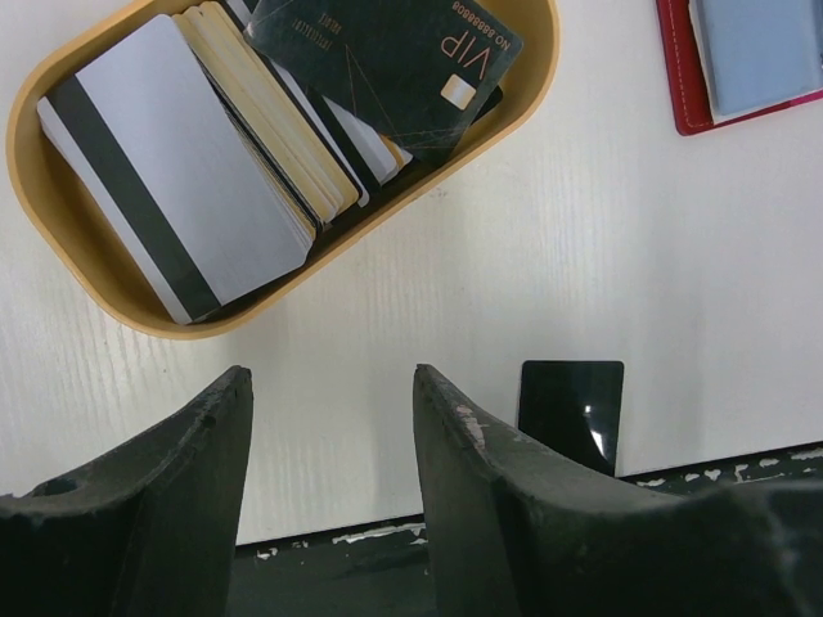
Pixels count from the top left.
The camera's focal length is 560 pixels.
With the black card at 410,61 as the goal, is the required motion of the oval tan tray at 58,205 to the left or to the right in the image?
A. right
B. left
A

In the camera image, which side of the card holder at 695,118 is the gripper on: left or right?
A. left
B. right
A

Starting at the oval tan tray at 58,205 in the picture, would you move down or up to reach the black card at 410,61?
A. down
B. up
B

